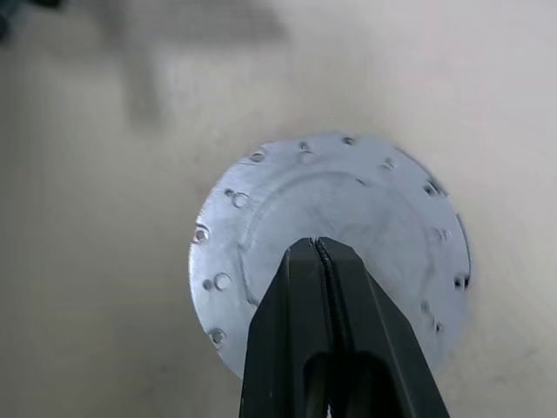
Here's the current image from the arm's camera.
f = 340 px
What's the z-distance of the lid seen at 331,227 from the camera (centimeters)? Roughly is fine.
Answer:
Approximately 11 cm.
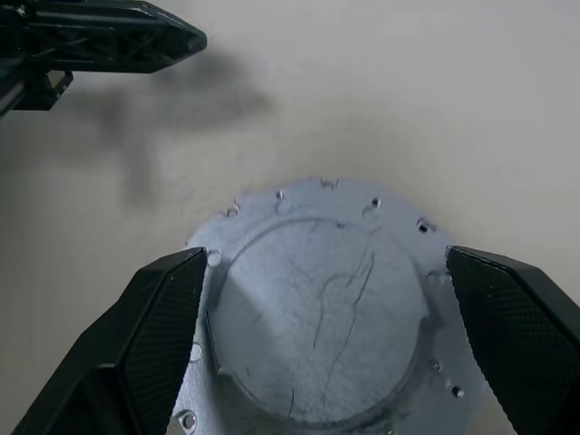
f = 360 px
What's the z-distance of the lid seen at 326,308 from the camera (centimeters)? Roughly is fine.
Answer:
Approximately 9 cm.
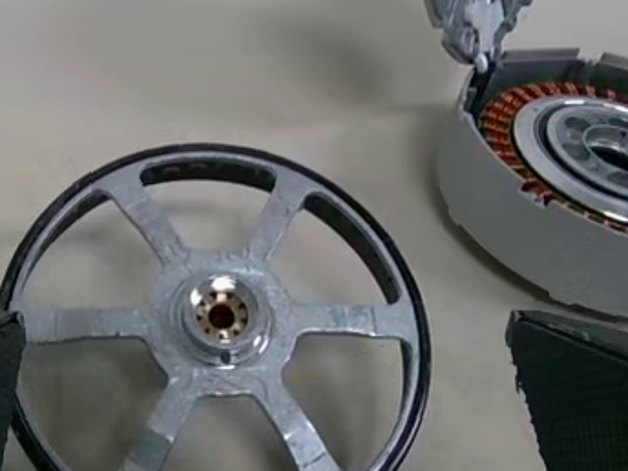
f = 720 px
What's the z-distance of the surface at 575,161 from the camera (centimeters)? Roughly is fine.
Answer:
Approximately 20 cm.
